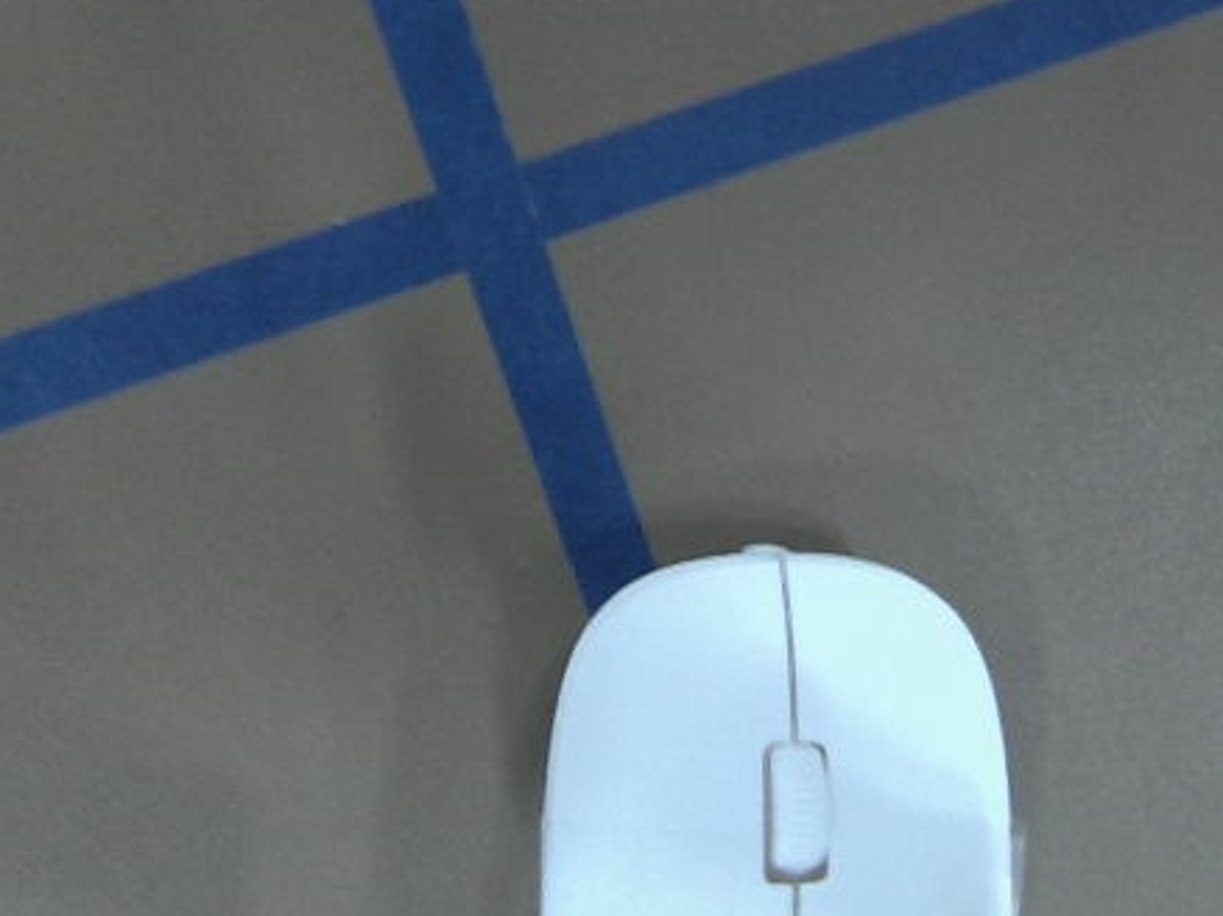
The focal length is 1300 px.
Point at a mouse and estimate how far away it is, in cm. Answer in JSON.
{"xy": [777, 769], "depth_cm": 14.1}
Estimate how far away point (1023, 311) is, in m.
0.176
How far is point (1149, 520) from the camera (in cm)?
18.3
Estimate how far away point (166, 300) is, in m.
0.152
